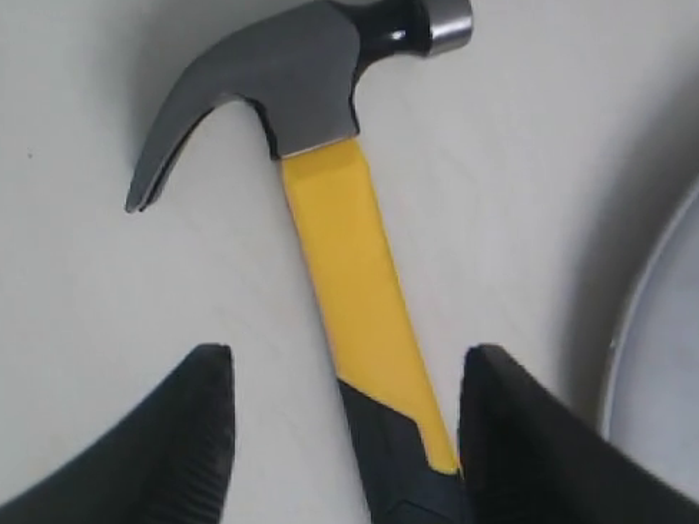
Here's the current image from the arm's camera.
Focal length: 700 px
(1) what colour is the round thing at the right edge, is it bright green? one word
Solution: grey
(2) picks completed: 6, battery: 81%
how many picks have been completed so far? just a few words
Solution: 6 picks
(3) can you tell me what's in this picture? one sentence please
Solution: a claw hammer with a yellow and black handle lies on a pale surface between two dark gripper fingers, with part of a round, light grey object at the right edge.
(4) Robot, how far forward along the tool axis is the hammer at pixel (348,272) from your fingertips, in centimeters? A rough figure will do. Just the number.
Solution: 8
